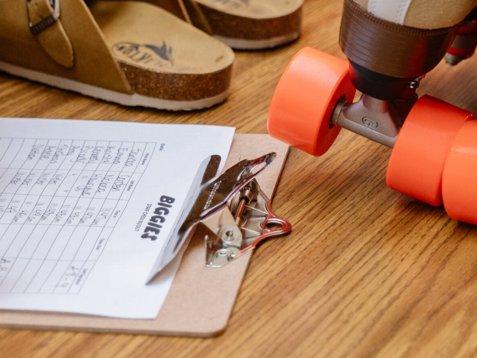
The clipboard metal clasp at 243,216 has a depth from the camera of 86.2 cm.
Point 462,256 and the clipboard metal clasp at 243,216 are 13.3 cm apart.
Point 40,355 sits 78.4 cm from the camera.
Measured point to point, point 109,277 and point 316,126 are 15.4 cm apart.
